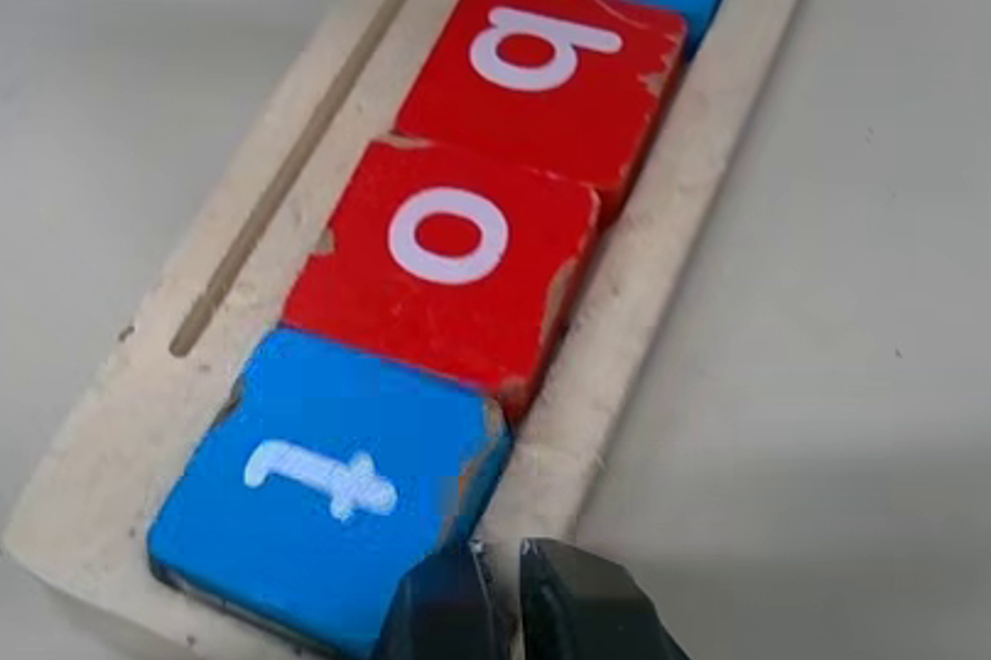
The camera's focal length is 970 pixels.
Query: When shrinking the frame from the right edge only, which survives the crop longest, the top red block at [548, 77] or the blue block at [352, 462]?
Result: the blue block
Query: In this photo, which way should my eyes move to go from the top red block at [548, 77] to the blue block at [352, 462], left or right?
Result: left
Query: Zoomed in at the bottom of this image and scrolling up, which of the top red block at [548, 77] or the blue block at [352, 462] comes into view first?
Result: the blue block
